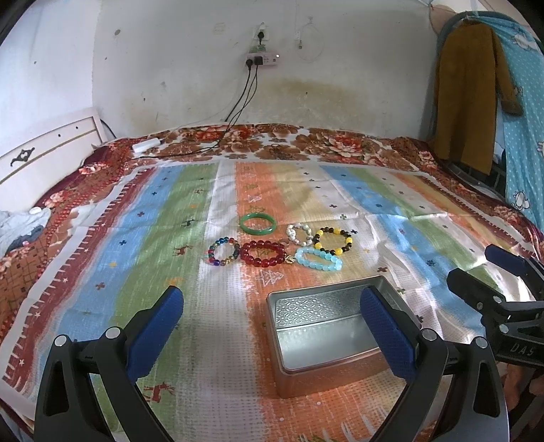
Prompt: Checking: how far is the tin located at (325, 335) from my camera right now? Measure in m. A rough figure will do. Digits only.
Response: 0.24

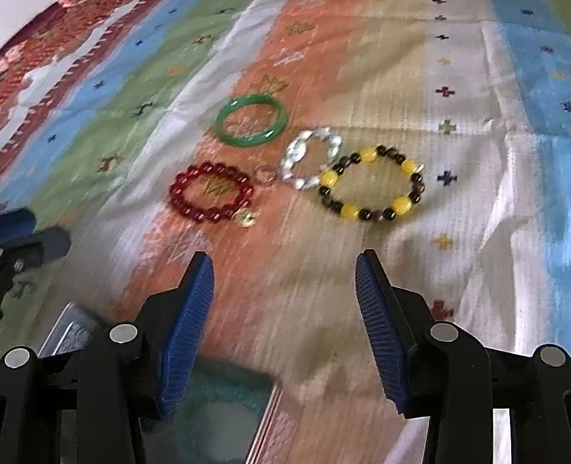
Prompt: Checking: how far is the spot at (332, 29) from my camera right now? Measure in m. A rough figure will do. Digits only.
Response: 0.44

